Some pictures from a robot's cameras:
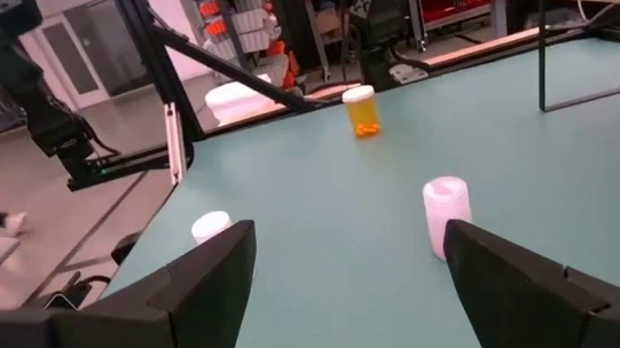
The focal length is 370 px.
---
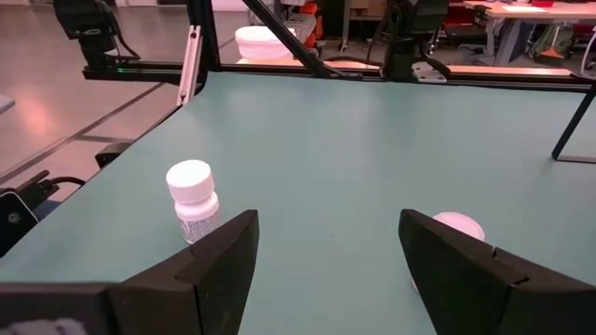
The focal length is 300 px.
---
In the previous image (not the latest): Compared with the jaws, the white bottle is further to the right in the image.
